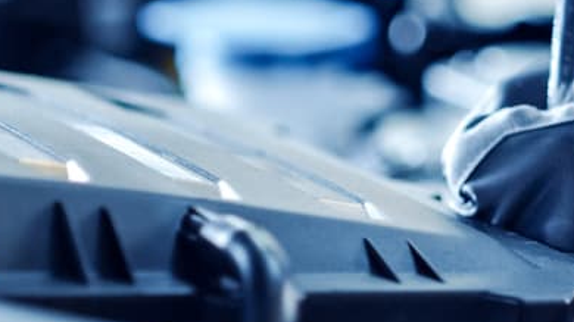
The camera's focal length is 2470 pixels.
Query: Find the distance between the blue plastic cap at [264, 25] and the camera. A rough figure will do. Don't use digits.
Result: One hundred fifty-one centimetres.
